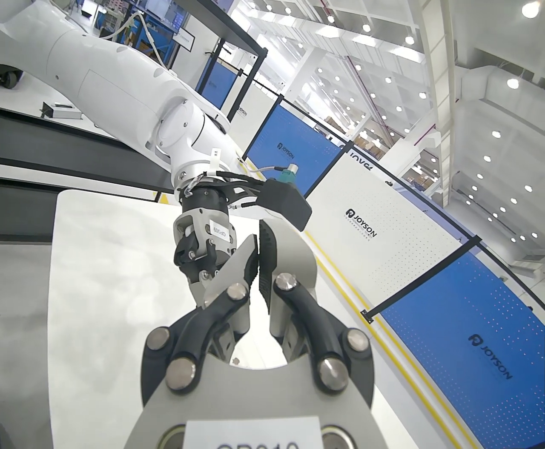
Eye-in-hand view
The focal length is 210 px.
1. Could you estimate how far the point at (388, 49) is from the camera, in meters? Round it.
Estimated at 3.7 meters.
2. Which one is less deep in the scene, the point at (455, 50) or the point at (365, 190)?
Going with the point at (365, 190).
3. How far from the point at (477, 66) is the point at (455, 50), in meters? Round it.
Estimated: 0.4 meters.
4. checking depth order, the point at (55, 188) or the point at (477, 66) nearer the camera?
The point at (55, 188) is in front.
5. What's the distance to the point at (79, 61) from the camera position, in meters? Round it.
Close to 0.2 meters.
